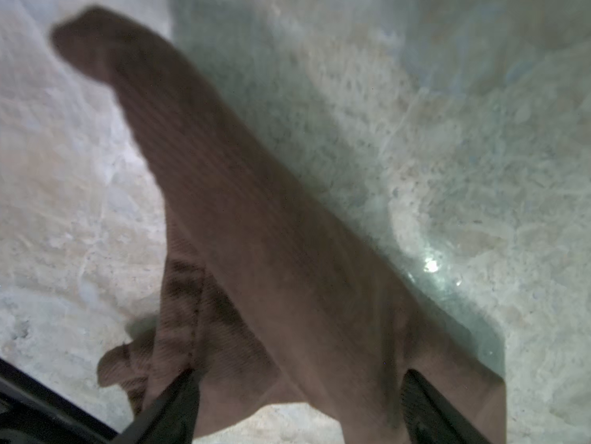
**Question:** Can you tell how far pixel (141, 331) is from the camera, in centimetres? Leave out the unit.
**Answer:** 12.3

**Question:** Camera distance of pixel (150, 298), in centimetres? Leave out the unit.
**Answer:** 11.3

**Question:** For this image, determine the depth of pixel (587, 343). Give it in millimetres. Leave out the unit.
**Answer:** 142

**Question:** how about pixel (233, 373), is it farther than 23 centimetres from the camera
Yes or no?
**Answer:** no

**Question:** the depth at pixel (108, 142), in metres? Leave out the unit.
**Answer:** 0.082

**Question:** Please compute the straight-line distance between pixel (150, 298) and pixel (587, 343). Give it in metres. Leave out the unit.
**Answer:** 0.227

